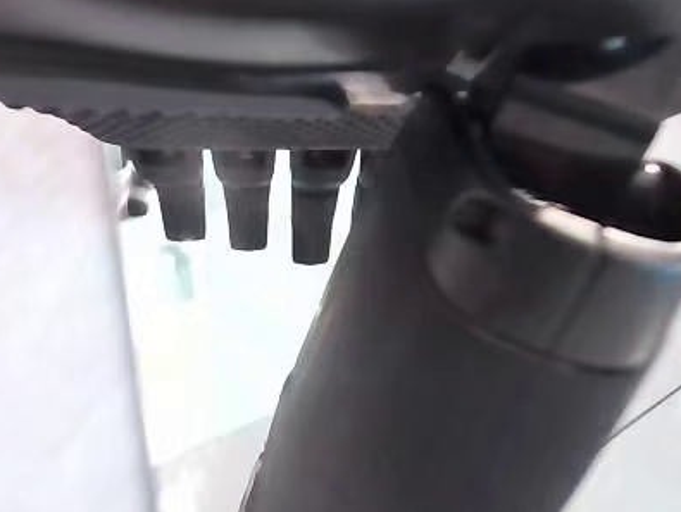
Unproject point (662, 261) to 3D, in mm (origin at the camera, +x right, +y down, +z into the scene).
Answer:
(32, 1, 55)

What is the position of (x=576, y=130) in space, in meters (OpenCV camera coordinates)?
(0.024, -0.013, 0.056)

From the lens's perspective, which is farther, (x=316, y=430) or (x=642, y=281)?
(x=316, y=430)

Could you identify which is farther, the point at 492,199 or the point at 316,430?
the point at 316,430

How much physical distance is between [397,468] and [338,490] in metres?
0.01

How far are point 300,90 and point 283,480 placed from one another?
0.06 metres

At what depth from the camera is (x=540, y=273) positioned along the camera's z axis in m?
0.06

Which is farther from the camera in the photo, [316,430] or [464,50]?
[316,430]

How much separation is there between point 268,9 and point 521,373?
0.05m

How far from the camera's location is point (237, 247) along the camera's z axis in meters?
0.17

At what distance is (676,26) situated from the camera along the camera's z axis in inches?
2.02

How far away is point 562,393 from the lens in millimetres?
61

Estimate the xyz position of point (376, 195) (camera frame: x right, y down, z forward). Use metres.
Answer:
(0.005, -0.008, 0.067)

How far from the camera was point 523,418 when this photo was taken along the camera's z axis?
0.06m

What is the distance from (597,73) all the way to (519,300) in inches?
0.94

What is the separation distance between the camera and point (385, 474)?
7.2 cm

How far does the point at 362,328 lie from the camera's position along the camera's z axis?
6.8 cm

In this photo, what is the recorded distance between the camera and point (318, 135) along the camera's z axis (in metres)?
0.09

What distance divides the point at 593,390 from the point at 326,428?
0.117ft

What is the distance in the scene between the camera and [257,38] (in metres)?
0.05

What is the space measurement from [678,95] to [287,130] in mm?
56
